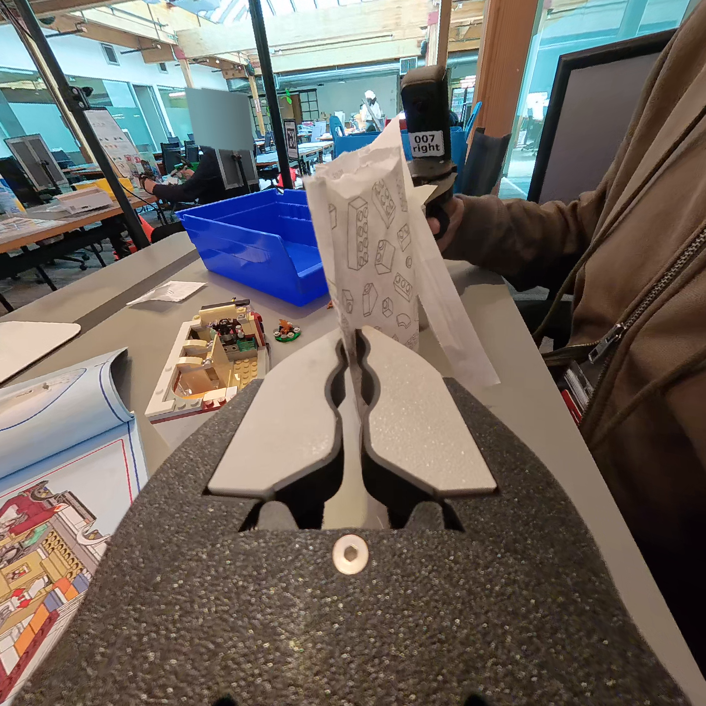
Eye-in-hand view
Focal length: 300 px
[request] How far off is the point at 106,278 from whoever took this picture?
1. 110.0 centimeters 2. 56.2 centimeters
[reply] 2. 56.2 centimeters
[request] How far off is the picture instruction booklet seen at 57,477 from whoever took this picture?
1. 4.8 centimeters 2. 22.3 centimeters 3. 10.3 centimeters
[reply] 2. 22.3 centimeters
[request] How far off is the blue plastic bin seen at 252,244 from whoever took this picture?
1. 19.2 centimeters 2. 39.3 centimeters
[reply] 2. 39.3 centimeters
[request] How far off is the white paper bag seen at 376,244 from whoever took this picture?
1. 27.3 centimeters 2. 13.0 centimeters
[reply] 2. 13.0 centimeters
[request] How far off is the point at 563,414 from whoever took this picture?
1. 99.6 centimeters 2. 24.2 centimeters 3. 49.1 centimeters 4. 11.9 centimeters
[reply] 2. 24.2 centimeters
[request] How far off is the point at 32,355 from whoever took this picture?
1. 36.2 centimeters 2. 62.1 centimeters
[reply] 1. 36.2 centimeters
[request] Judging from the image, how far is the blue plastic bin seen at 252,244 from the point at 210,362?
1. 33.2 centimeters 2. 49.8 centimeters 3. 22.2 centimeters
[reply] 3. 22.2 centimeters
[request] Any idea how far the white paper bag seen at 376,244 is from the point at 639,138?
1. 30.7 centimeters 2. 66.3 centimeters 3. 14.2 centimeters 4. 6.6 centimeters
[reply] 1. 30.7 centimeters
